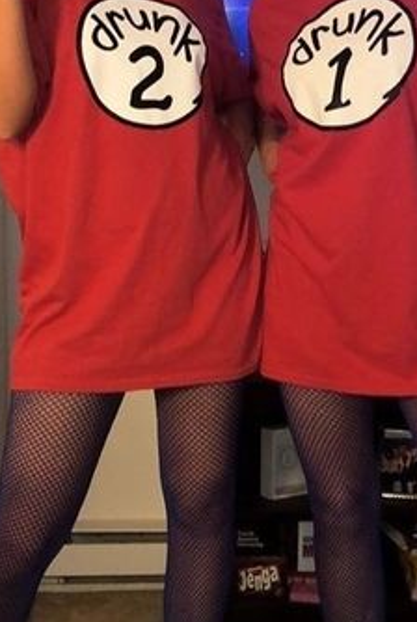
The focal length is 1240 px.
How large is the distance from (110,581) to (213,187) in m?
1.33

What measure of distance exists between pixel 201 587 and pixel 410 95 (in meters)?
0.70

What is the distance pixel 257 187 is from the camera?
8.61ft

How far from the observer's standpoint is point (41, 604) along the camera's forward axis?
255 centimetres

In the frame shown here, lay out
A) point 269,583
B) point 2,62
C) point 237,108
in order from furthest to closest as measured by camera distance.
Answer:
point 269,583 > point 237,108 > point 2,62

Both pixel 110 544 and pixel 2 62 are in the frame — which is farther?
pixel 110 544

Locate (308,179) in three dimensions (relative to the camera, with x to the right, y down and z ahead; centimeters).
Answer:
(13, -17, 159)

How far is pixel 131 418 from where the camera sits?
8.82ft

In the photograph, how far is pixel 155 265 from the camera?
5.06 ft

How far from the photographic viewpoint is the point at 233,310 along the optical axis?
158 cm

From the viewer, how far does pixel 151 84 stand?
154 cm

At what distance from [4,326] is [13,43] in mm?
1290

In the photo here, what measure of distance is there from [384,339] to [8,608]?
1.90ft

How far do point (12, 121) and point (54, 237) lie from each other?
155 millimetres

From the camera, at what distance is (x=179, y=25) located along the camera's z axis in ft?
5.15

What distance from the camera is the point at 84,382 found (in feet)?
5.07

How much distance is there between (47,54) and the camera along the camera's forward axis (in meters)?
1.52

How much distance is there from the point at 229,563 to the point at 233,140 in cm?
57

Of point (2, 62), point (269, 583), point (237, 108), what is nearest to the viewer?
point (2, 62)

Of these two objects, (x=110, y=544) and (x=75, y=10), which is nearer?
(x=75, y=10)

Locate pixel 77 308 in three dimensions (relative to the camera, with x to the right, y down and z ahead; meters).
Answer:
(-0.16, 0.00, 1.55)

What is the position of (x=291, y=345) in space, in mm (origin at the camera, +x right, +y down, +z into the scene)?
(107, 44, 1597)
